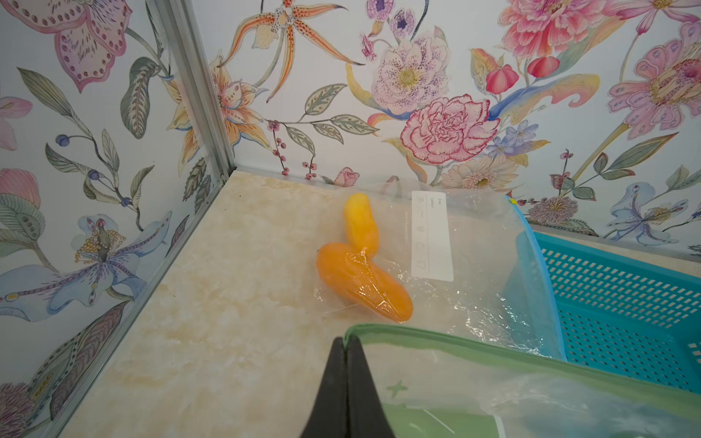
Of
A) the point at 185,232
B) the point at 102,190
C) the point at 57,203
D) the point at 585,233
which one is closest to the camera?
the point at 57,203

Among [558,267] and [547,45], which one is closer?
[547,45]

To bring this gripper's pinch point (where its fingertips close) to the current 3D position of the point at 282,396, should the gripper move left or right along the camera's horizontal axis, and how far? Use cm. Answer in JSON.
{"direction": "left", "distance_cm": 7.9}

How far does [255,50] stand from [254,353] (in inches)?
16.44

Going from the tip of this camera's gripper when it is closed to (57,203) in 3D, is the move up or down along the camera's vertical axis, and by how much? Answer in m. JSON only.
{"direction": "up", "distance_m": 0.061}

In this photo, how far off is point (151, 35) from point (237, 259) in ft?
1.058

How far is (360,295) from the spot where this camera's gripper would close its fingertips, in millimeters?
240

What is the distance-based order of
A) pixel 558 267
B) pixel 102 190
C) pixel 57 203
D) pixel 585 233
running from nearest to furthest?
pixel 57 203
pixel 102 190
pixel 558 267
pixel 585 233

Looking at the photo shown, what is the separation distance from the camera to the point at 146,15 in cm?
32.8

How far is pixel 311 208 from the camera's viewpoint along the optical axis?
48.6cm

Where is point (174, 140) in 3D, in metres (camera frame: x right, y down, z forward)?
(-0.292, -0.115, 0.416)

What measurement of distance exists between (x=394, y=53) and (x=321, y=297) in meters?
0.359

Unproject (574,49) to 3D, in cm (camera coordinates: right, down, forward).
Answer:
(30.5, -20.6, 32.9)

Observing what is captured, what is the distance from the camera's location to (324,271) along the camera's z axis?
0.343m

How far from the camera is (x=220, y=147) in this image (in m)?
0.495

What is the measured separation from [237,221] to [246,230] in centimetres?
2.7

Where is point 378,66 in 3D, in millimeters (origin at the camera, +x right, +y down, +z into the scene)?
(48, -211, 376)

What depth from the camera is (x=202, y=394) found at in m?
0.292

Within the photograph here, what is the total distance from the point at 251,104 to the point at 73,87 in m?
0.230

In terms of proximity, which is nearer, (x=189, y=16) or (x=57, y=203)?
(x=57, y=203)

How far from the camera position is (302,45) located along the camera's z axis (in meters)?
0.372

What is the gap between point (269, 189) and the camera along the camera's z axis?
50.5 centimetres

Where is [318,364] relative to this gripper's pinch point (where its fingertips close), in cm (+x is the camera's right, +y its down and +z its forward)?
(-3.8, 13.7, 23.0)

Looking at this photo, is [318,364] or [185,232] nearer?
[318,364]

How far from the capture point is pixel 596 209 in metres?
0.507

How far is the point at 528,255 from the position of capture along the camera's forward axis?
340 mm

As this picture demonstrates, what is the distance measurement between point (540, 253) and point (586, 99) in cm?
23.3
